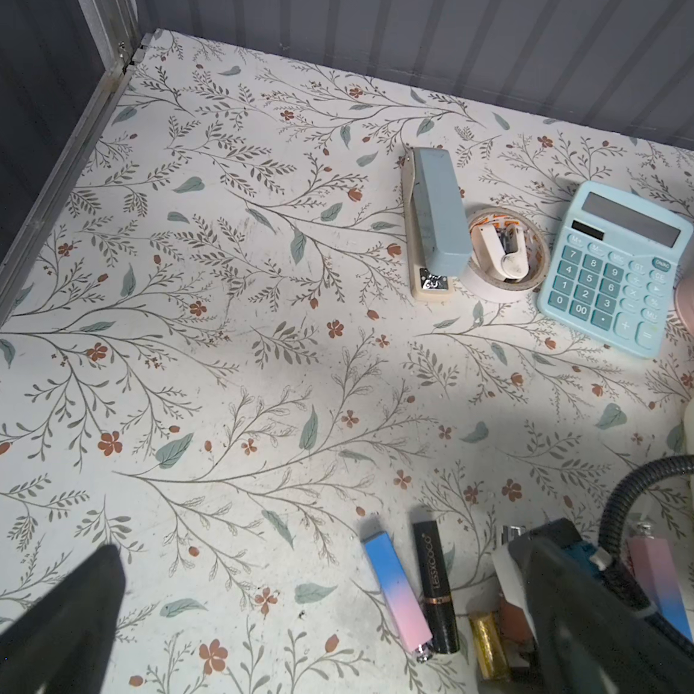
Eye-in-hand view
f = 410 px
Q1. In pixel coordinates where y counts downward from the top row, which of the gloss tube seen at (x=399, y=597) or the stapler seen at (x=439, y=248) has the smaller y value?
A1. the stapler

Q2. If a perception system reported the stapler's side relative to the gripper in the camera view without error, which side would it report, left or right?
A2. right

